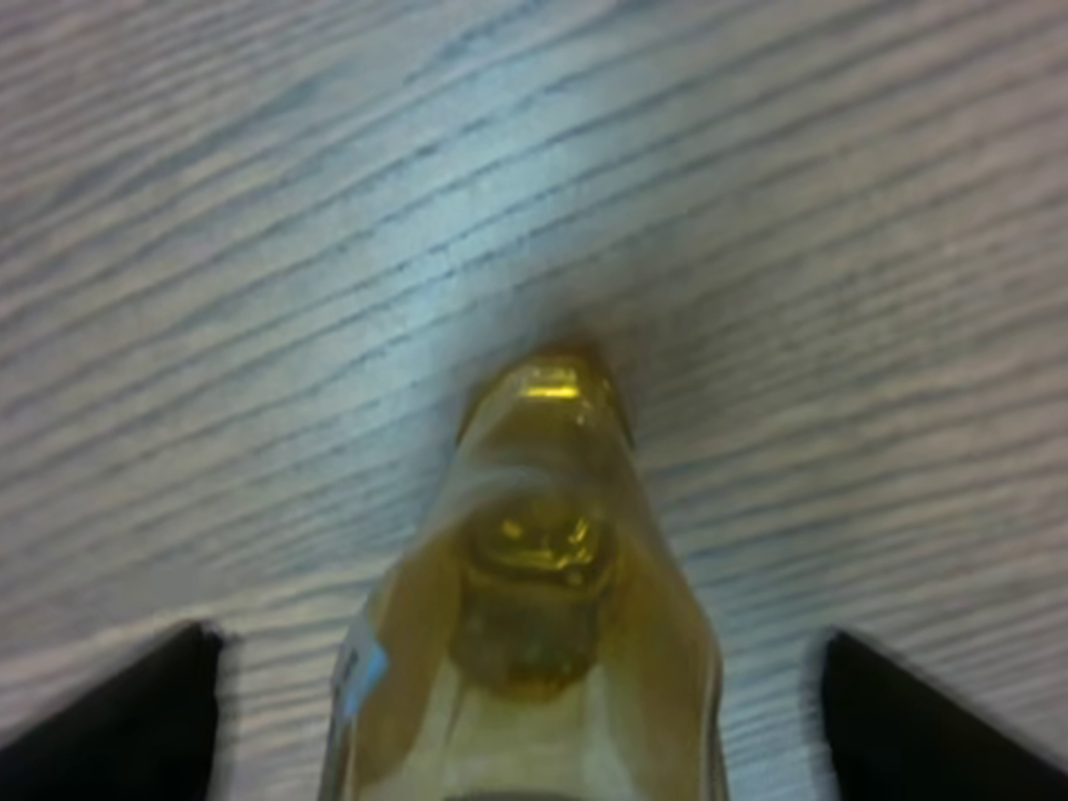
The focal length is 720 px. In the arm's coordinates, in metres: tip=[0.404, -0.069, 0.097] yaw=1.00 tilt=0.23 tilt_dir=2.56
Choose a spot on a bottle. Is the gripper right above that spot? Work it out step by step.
Bottle: pixel (528, 679)
Spot straight below the gripper: (539, 448)
Gap right in the picture ≈ -0.001 m
Gap up in the picture ≈ 0.010 m (as if seen from straight overhead; perspective puts the point's pixel below the landing spot)
Picture right, in the arm's axes = (cos(yaw), sin(yaw)) = (cos(1.00), sin(1.00)) = (0.540, 0.841)
Picture up, in the arm's axes = (-sin(yaw), cos(yaw)) = (-0.841, 0.540)
Move = gap right · picture right + gap up · picture up = -0.001 · (0.540, 0.841) + 0.010 · (-0.841, 0.540) = (-0.009, 0.005) m
Target = tip + move = (0.404, -0.069) + (-0.009, 0.005) = (0.395, -0.064) m
Distance to move = √((-0.009)² + 0.005²) = 0.010 m
Lined up (within 0.02 m)? 0.010 < 0.02, so yes
